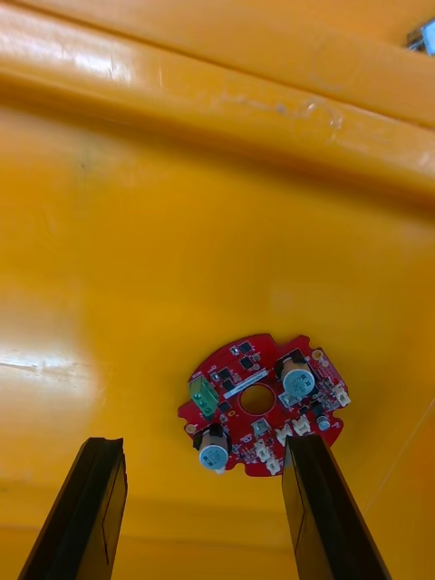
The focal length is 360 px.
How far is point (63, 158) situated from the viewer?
6.04 inches

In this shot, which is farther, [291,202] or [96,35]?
[291,202]

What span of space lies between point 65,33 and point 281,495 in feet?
0.90

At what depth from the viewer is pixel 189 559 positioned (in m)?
0.25

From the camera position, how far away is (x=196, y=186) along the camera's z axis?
16.1cm

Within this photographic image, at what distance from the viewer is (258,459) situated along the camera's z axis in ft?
0.68

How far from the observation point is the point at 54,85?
0.09 metres

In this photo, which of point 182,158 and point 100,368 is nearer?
point 182,158

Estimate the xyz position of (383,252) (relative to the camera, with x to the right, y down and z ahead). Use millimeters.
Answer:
(88, -15, 179)

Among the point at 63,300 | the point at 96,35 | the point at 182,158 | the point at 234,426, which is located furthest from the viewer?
the point at 234,426

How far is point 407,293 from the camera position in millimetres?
188

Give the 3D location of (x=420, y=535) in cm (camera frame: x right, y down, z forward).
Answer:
(12.8, 15.4, 21.3)

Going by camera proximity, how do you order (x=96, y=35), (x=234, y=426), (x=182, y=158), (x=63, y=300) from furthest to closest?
(x=234, y=426)
(x=63, y=300)
(x=182, y=158)
(x=96, y=35)

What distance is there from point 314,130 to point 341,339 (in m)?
0.13

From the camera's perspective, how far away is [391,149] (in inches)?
3.86

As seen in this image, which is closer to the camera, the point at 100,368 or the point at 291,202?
the point at 291,202

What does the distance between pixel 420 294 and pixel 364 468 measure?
5.09 inches

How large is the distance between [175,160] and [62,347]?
0.11m

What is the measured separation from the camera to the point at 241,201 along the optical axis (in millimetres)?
165

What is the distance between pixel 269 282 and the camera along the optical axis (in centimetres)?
18.1

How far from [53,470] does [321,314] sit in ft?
0.63

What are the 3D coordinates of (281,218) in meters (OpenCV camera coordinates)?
(0.034, -0.030, 0.169)

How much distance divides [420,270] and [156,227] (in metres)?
0.14
